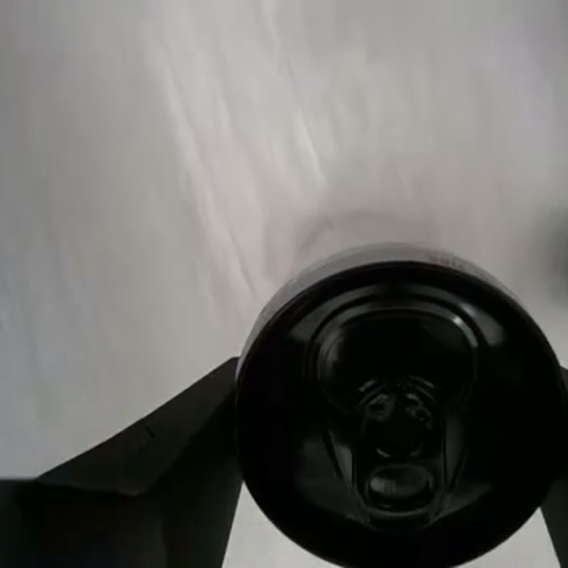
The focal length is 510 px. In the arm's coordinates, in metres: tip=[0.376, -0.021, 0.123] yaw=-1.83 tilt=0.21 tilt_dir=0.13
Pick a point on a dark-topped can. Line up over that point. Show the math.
Dark-topped can: pixel (396, 414)
Going straight down, the gripper lands at: (372, 377)
Error right in the image ≈ 0.003 m
Error up in the image ≈ 0.003 m
Image right, in the arm's axes = (cos(yaw), sin(yaw)) = (cos(-1.83), sin(-1.83)) = (-0.256, -0.967)
Image up, in the arm's axes = (-sin(yaw), cos(yaw)) = (0.967, -0.256)
Move = error right · image right + error up · image up = 0.003 · (-0.256, -0.967) + 0.003 · (0.967, -0.256) = (0.002, -0.004) m
New position = tip + move = (0.376, -0.021) + (0.002, -0.004) = (0.378, -0.025) m
Length of the move = √(0.002² + (-0.004)²) = 0.004 m
Already lined up (within 0.02 m)? 0.004 < 0.02, so yes
